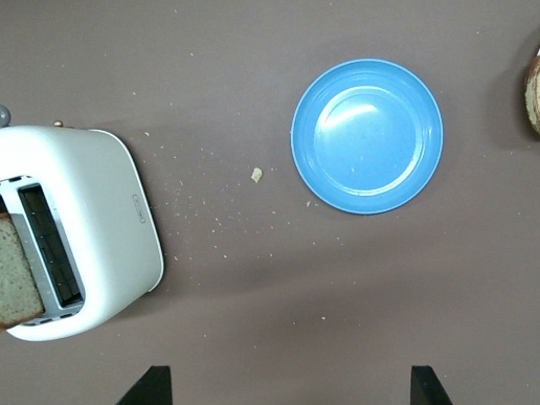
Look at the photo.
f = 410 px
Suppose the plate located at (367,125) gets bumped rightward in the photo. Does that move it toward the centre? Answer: no
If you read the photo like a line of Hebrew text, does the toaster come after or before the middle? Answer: after
